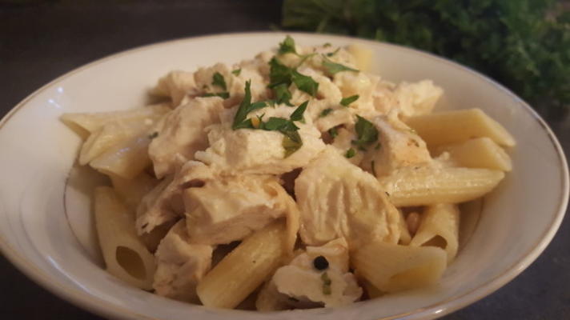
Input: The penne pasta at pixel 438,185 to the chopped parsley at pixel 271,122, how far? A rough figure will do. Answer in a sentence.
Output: distance from the penne pasta at pixel 438,185 to the chopped parsley at pixel 271,122 is roughly 0.07 meters
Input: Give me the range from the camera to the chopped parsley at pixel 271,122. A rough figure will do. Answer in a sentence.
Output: The distance from the camera to the chopped parsley at pixel 271,122 comes out to 0.29 meters.
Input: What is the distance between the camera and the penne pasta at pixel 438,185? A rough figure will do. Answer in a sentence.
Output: Relative to the camera, the penne pasta at pixel 438,185 sits at a depth of 0.30 meters.
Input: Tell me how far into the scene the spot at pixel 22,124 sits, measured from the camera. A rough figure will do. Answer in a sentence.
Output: From the viewpoint of this photo, the spot at pixel 22,124 is 0.30 meters away.
